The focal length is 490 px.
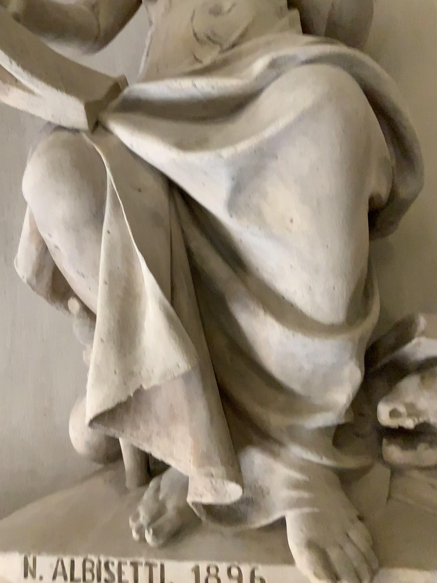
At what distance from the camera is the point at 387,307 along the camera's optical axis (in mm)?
2098

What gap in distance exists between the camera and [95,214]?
117 centimetres

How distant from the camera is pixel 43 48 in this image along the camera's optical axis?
133cm

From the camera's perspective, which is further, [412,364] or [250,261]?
[412,364]

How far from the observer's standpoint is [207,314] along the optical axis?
1259 mm

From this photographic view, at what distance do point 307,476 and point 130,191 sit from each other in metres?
0.81

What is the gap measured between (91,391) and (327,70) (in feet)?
2.87

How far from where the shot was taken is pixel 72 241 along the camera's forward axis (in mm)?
1174

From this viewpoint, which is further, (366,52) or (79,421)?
(366,52)

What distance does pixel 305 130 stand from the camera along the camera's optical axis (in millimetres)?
981

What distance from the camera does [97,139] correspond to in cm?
121

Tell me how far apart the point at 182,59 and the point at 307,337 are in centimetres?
113

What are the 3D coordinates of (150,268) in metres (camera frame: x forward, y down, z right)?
(1.08, -0.05, -0.15)

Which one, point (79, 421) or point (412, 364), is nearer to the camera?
point (412, 364)

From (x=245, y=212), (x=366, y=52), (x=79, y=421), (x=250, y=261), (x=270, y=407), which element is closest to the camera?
(x=245, y=212)

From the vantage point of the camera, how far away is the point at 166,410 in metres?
1.14

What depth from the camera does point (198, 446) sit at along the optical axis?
1.09 metres

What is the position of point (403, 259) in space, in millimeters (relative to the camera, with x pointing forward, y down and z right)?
(2090, -129, 786)

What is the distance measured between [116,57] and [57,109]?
35.2 inches

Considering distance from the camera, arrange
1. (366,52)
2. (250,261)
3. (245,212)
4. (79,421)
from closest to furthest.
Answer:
(245,212) → (250,261) → (79,421) → (366,52)

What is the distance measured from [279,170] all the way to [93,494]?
1097mm

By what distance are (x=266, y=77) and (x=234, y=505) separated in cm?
108

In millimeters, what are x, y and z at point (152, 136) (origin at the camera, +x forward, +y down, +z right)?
(1104, -346, -151)
